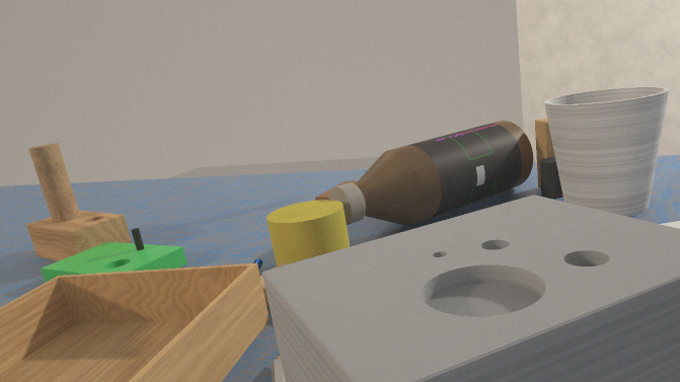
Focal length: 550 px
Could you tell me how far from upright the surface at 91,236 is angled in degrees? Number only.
0
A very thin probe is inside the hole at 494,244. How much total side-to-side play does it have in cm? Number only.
1.0
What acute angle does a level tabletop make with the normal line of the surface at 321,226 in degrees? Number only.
0
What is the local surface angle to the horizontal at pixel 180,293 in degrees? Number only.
90
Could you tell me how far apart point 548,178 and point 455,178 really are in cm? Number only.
8.5
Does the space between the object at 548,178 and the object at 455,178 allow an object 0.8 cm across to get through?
Yes.
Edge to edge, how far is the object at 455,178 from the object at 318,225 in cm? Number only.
0.7
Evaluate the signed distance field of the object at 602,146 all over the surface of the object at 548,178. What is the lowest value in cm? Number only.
1.2
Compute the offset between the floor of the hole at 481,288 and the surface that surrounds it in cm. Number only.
0.6
